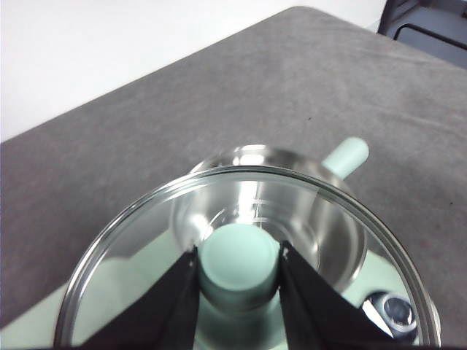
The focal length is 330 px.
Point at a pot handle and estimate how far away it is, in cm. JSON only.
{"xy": [351, 153], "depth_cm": 34.8}
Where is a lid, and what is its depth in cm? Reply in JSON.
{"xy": [101, 276], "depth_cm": 16.4}
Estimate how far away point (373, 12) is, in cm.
123.8
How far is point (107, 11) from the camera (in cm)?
50.1
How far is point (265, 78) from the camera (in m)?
0.63
